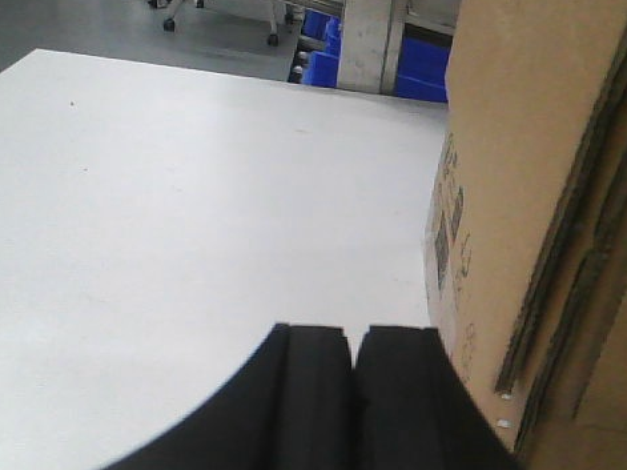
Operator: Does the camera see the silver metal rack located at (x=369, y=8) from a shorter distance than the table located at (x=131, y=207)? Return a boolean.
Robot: False
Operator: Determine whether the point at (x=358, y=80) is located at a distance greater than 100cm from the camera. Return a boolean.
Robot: False
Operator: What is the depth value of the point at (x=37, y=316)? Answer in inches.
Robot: Roughly 15in.
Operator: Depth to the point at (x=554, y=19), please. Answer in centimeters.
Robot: Roughly 19cm.
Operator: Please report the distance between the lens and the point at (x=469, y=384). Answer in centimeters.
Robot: Roughly 23cm.
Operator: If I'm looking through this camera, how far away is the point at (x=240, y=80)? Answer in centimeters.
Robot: Roughly 73cm.
